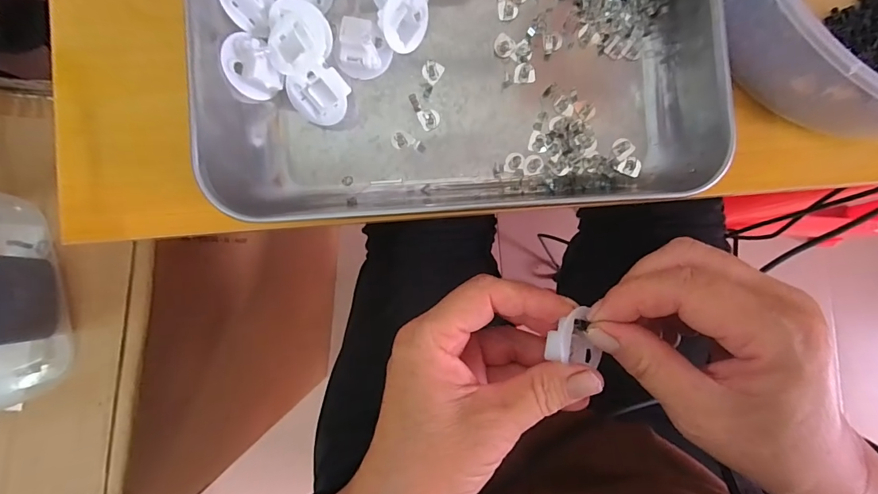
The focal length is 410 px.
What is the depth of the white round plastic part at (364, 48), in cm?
22.8
